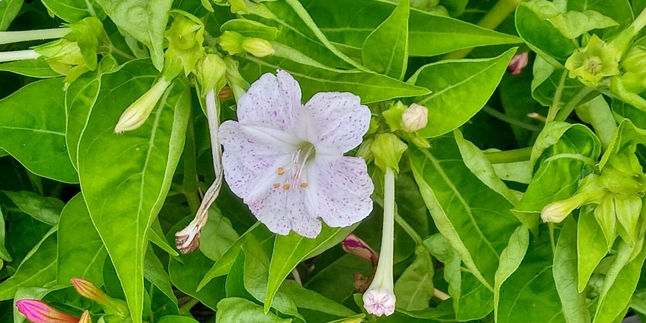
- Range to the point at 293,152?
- 232 millimeters
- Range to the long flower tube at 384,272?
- 223 millimeters
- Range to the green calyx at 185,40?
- 207 millimeters
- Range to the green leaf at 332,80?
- 217 millimeters
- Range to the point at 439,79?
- 216 millimeters
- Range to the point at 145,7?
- 199 millimeters
